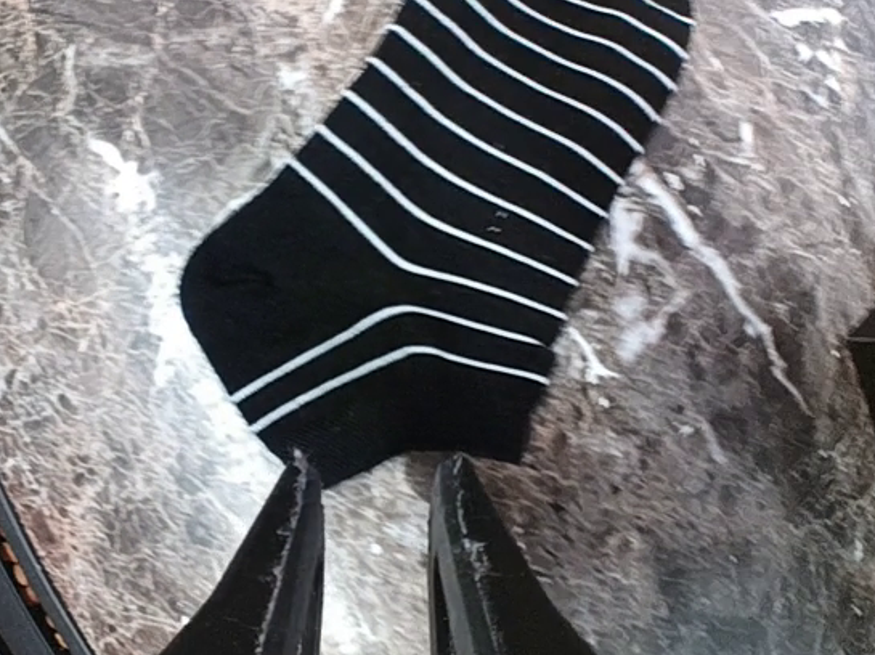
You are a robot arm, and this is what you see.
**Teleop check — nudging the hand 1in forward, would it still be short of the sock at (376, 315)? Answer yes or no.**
Yes

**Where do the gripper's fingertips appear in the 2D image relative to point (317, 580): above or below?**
Above

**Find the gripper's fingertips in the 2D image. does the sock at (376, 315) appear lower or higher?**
Higher

